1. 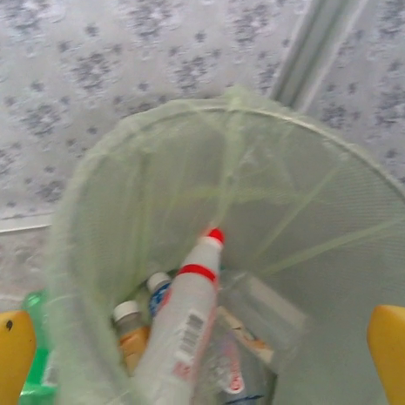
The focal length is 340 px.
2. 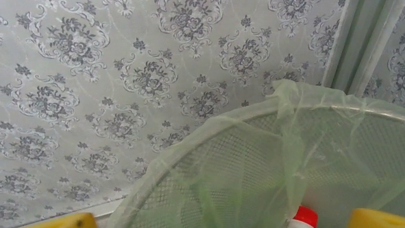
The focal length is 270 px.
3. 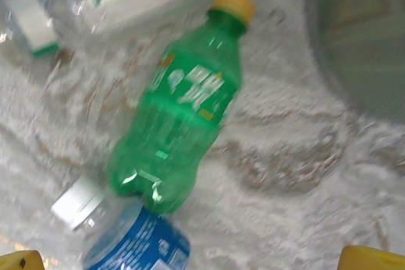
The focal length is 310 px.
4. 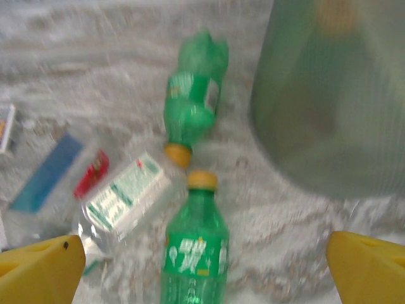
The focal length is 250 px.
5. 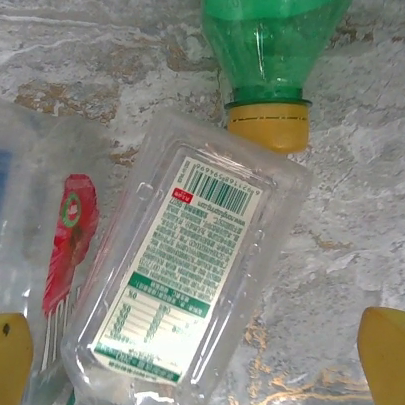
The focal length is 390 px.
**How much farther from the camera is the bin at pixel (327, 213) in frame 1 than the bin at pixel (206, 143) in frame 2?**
0.143 m.

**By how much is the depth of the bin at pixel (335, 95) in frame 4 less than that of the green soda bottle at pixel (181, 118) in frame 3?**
0.050 m.

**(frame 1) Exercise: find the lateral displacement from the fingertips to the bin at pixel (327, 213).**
0.123 m right.

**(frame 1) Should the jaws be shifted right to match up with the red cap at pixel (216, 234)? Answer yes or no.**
Yes.

